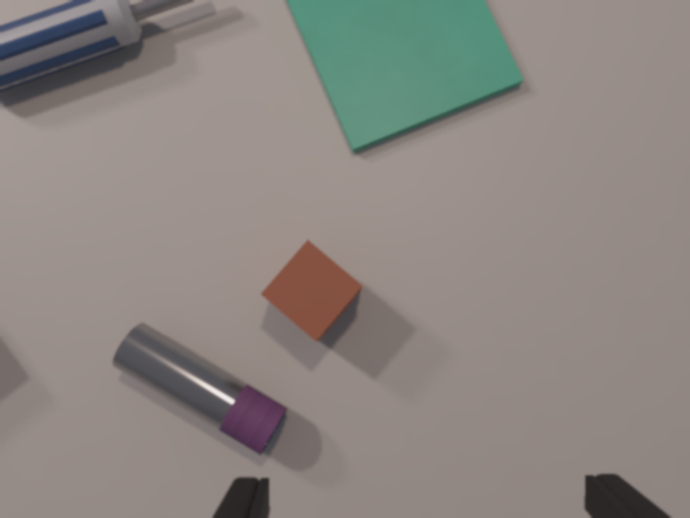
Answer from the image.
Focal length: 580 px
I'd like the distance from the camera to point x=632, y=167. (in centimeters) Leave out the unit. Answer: 25.8
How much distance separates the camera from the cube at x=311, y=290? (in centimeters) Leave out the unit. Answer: 22.2
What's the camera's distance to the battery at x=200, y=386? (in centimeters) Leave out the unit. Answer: 22.4
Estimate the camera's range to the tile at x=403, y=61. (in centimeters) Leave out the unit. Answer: 25.9
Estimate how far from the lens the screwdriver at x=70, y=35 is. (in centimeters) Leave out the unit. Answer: 24.4
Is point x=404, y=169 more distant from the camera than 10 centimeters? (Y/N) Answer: Y
